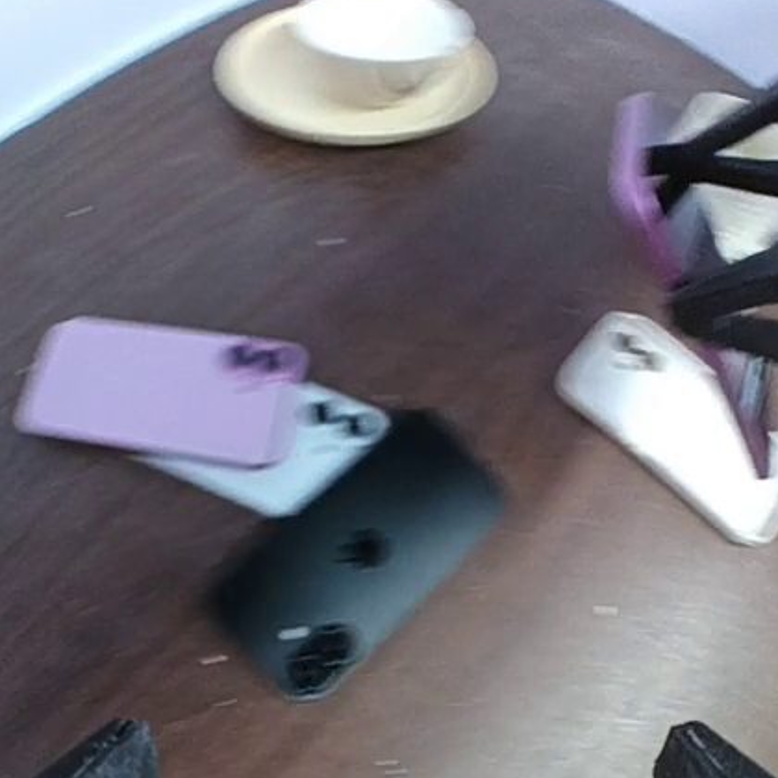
(1) Reply with right or left: which side of the white phone case @ x=630, y=378 is the white mug on in the image?
Solution: left
(2) If the dark purple-edged phone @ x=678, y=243 stays put, does the white phone case @ x=630, y=378 need a nudge closer to the camera or farther from the camera to meet it?
Solution: closer
(3) From the white mug @ x=378, y=43 to the dark purple-edged phone @ x=678, y=243: what is the 3D move in camera-relative left/right, up/down and forward/back? [centimeters]
Solution: right 9.7 cm, then down 21.2 cm, then back 19.9 cm
